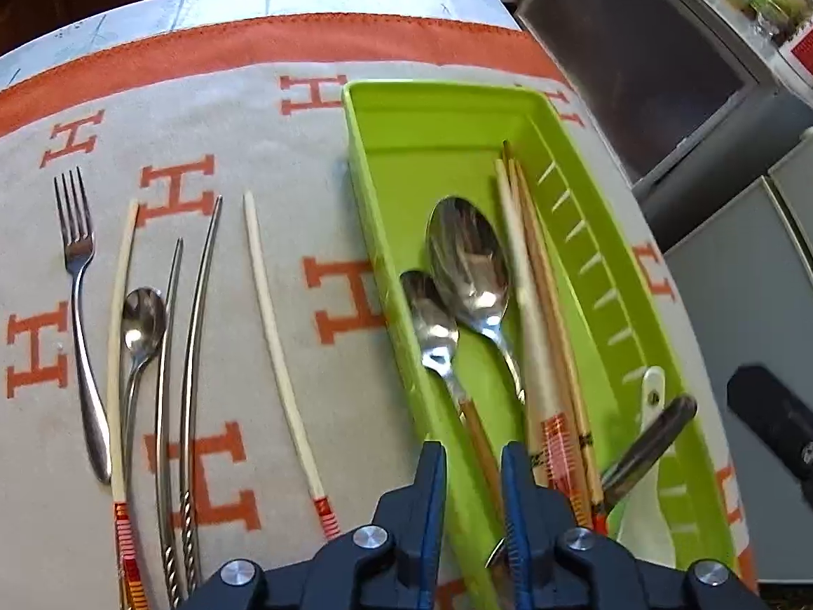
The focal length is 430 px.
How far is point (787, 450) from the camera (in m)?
0.099
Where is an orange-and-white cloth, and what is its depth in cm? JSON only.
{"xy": [182, 117], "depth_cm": 19.3}
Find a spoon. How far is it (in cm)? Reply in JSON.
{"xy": [462, 244], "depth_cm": 19.0}
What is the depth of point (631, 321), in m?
0.196
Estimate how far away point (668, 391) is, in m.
0.179
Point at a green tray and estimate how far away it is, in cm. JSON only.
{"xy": [424, 142], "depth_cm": 22.7}
